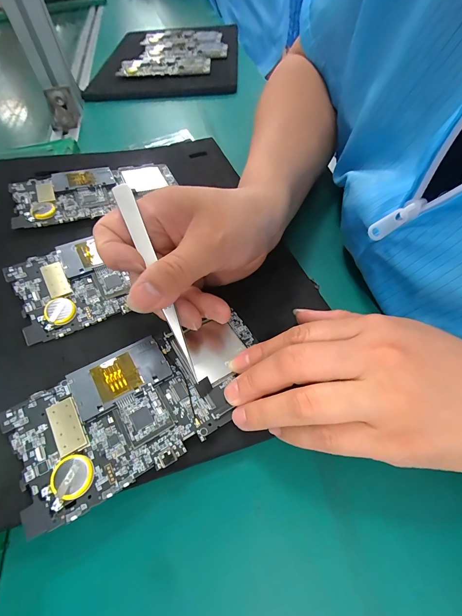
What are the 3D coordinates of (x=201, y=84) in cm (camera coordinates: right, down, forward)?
(-4.8, -34.8, 46.7)

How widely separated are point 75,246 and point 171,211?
4.03 inches

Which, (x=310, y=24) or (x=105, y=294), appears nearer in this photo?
(x=105, y=294)

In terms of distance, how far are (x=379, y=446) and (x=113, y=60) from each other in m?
0.732

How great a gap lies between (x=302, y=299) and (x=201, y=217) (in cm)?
10.3

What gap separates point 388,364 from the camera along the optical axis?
0.138 meters

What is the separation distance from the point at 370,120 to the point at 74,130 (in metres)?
0.391

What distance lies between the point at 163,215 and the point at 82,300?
94mm

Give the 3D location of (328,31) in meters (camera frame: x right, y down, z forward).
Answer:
(0.079, -0.226, 0.253)

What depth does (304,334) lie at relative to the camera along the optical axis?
0.168m

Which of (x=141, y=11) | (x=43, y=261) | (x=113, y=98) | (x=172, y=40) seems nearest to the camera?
(x=43, y=261)

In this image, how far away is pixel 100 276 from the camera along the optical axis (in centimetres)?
22.1

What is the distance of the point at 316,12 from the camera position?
10.29 inches

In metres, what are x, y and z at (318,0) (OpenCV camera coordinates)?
(0.072, -0.257, 0.259)

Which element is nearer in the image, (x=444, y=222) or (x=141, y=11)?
(x=444, y=222)

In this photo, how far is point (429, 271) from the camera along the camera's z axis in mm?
188

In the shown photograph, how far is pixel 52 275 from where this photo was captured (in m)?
0.211

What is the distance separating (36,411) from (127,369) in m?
0.055

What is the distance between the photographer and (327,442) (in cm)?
14.3

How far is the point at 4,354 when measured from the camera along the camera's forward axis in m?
0.182

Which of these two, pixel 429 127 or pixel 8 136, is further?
pixel 8 136

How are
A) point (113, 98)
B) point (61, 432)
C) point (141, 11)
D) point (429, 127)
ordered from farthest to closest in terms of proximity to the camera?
point (141, 11) → point (113, 98) → point (429, 127) → point (61, 432)

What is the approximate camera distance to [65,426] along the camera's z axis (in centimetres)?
15.4
